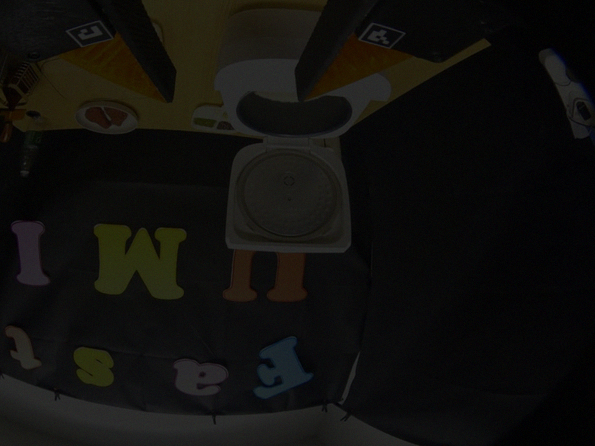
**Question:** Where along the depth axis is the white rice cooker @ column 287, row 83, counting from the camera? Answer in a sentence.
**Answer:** The depth at the white rice cooker @ column 287, row 83 is 0.257 meters.

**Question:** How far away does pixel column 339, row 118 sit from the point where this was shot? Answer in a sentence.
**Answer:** The distance from the camera to pixel column 339, row 118 is 0.411 meters.

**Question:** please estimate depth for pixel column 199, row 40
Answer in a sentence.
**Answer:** Pixel column 199, row 40 lies at roughly 0.327 meters from the camera.

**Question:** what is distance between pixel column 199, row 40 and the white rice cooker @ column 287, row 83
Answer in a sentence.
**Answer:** The straight-line distance between pixel column 199, row 40 and the white rice cooker @ column 287, row 83 is 0.247 meters.

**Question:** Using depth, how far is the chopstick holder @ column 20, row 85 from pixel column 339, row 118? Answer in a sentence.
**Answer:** In the real scene, the chopstick holder @ column 20, row 85 and pixel column 339, row 118 are separated by 0.683 meters, point to point.

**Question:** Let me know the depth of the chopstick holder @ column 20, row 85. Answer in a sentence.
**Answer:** The distance between the lens and the chopstick holder @ column 20, row 85 is 0.226 meters.

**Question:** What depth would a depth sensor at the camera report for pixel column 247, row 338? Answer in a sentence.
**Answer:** The distance from the camera to pixel column 247, row 338 comes out to 0.973 meters.

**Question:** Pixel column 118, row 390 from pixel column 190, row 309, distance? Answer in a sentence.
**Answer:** The distance of pixel column 118, row 390 from pixel column 190, row 309 is about 0.633 meters.

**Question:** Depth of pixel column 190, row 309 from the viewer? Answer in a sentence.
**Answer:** In camera coordinates, pixel column 190, row 309 has a depth of 0.884 meters.

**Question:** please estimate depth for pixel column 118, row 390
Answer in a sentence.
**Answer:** Looking through the camera, pixel column 118, row 390 is about 0.734 meters away.

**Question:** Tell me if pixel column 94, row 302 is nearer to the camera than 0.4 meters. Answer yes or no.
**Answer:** No

